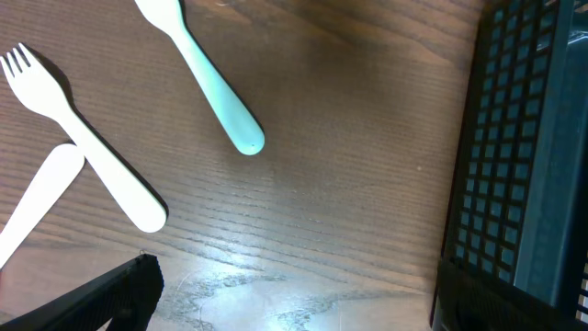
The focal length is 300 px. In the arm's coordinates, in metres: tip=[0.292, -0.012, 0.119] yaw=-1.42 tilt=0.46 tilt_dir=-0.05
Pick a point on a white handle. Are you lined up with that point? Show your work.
White handle: at (62, 165)
Spot straight below the gripper: (277, 209)
Gap right in the picture ≈ -0.153 m
Gap up in the picture ≈ 0.031 m
Picture right, in the arm's axes = (cos(yaw), sin(yaw)) = (cos(-1.42), sin(-1.42)) = (0.150, -0.989)
Picture up, in the arm's axes = (-sin(yaw), cos(yaw)) = (0.989, 0.150)
Move = gap right · picture right + gap up · picture up = -0.153 · (0.150, -0.989) + 0.031 · (0.989, 0.150) = (0.008, 0.156) m
Goal = tip + move = (0.292, -0.012) + (0.008, 0.156) = (0.300, 0.144) m
Distance to move = √(0.008² + 0.156²) = 0.156 m
Lined up (within 0.02 m)? 0.156 ≥ 0.02, so no
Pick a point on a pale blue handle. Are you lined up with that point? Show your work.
Pale blue handle: at (237, 120)
Spot straight below the gripper: (277, 209)
Gap right in the picture ≈ -0.031 m
Gap up in the picture ≈ 0.065 m
Picture right, in the arm's axes = (cos(yaw), sin(yaw)) = (cos(-1.42), sin(-1.42)) = (0.150, -0.989)
Picture up, in the arm's axes = (-sin(yaw), cos(yaw)) = (0.989, 0.150)
Move = gap right · picture right + gap up · picture up = -0.031 · (0.150, -0.989) + 0.065 · (0.989, 0.150) = (0.060, 0.040) m
Goal = tip + move = (0.292, -0.012) + (0.060, 0.040) = (0.352, 0.028) m
Distance to move = √(0.060² + 0.040²) = 0.072 m
Lined up (within 0.02 m)? 0.072 ≥ 0.02, so no
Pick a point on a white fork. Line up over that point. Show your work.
White fork: at (33, 84)
Spot straight below the gripper: (277, 209)
Gap right in the picture ≈ -0.169 m
Gap up in the picture ≈ 0.088 m
Picture right, in the arm's axes = (cos(yaw), sin(yaw)) = (cos(-1.42), sin(-1.42)) = (0.150, -0.989)
Picture up, in the arm's axes = (-sin(yaw), cos(yaw)) = (0.989, 0.150)
Move = gap right · picture right + gap up · picture up = -0.169 · (0.150, -0.989) + 0.088 · (0.989, 0.150) = (0.062, 0.180) m
Goal = tip + move = (0.292, -0.012) + (0.062, 0.180) = (0.354, 0.168) m
Distance to move = √(0.062² + 0.180²) = 0.190 m
Lined up before the move (within 0.02 m)? 0.190 ≥ 0.02, so no
